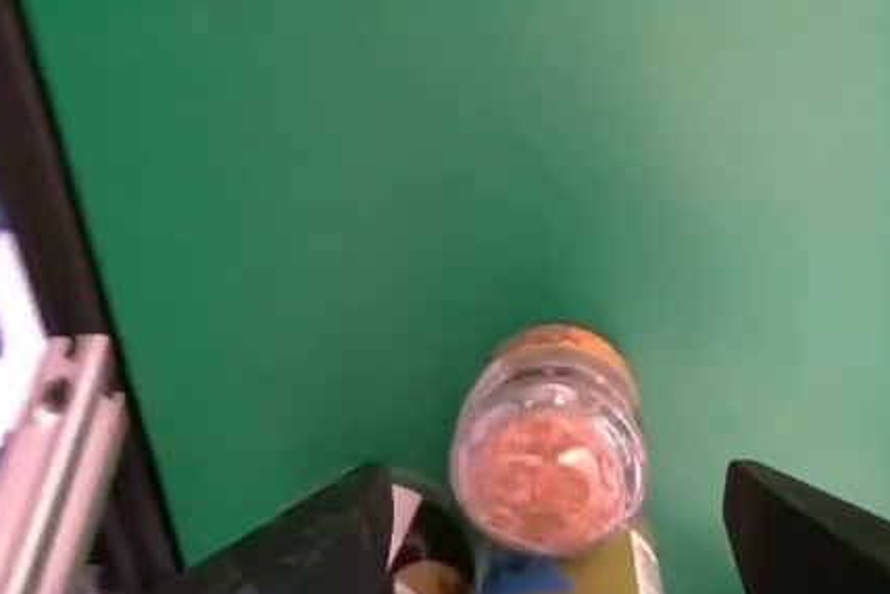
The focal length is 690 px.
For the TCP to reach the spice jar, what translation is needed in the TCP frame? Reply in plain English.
The TCP reaches the spice jar after a tool-frame translation of 0.1 inches to the left, 0.1 inches up and 0.7 inches forward.
